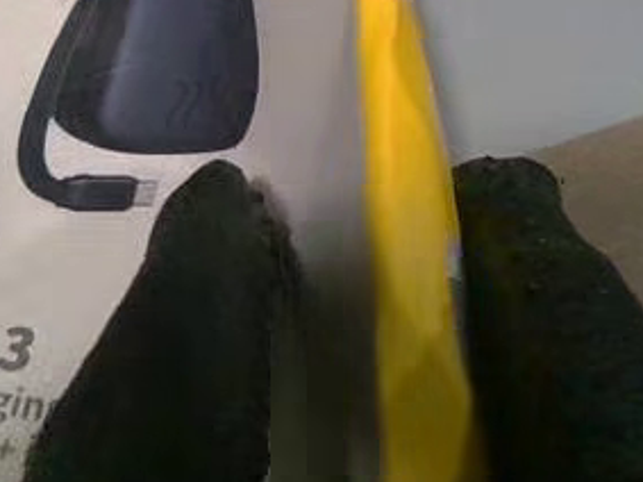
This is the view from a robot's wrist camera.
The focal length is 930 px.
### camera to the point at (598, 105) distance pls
12.3 cm

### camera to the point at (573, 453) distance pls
6.4 cm

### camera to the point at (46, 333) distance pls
10.3 cm

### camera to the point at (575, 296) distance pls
7.1 cm

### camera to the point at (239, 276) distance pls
7.7 cm

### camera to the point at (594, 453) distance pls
6.2 cm

